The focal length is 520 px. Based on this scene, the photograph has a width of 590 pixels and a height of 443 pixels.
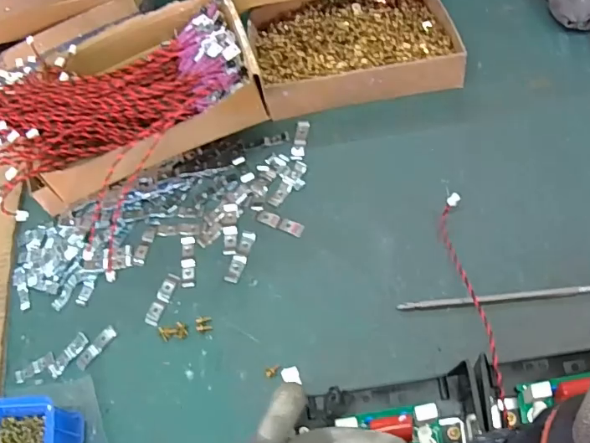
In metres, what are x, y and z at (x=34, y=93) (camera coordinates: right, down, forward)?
(-0.244, -0.129, 0.436)

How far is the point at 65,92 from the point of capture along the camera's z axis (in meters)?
0.444

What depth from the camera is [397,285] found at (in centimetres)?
41.4

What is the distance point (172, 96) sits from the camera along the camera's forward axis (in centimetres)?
46.2

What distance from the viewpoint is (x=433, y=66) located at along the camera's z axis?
19.09 inches

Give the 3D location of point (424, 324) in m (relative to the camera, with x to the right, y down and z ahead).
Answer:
(0.104, 0.080, 0.396)

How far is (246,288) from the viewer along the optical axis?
1.434 feet

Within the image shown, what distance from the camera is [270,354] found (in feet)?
1.328

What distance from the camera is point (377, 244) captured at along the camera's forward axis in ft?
1.425

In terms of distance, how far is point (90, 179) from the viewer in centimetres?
42.8

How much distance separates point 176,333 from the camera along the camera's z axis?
42.6 cm
